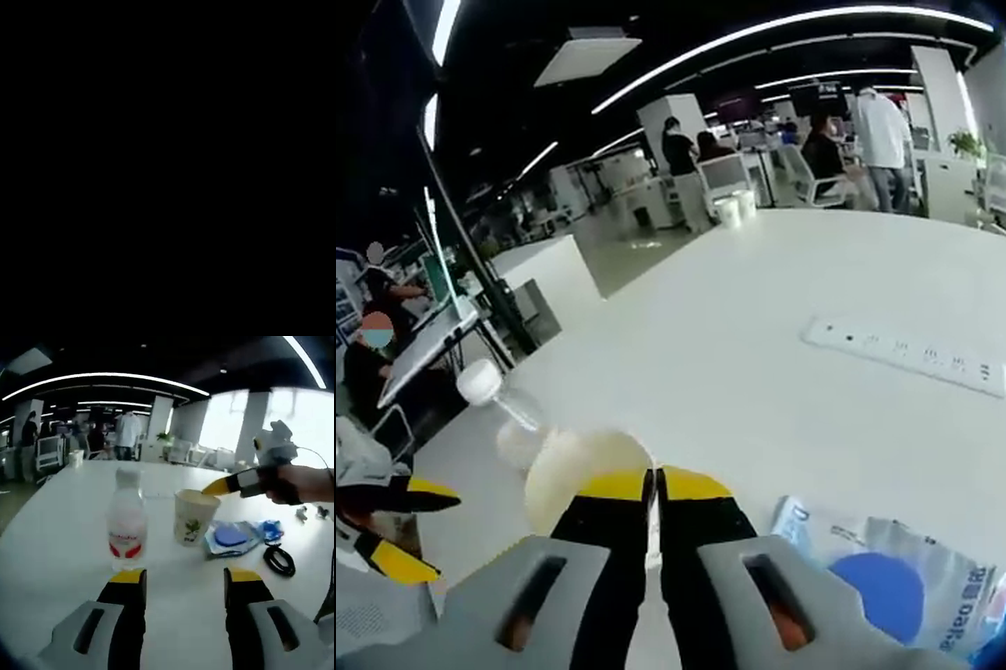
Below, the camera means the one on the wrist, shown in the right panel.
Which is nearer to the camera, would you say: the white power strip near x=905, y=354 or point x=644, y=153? the white power strip near x=905, y=354
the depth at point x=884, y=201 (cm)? 168.3 centimeters
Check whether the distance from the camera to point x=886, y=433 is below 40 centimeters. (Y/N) Y
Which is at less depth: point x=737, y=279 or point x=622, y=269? point x=737, y=279
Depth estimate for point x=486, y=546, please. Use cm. 21.5 centimeters
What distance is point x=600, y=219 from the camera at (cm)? 486.0 centimeters
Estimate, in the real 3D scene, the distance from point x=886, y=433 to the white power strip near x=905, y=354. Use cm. 11.7 centimeters
